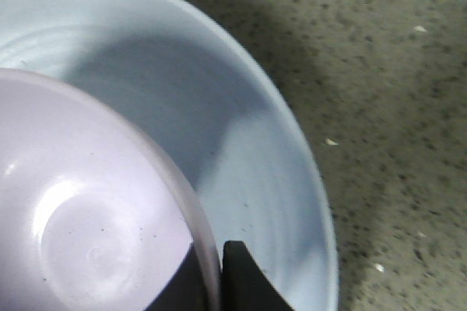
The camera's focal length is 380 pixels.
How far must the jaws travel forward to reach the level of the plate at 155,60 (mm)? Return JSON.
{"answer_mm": 59}
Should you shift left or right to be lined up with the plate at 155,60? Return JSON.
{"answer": "left"}
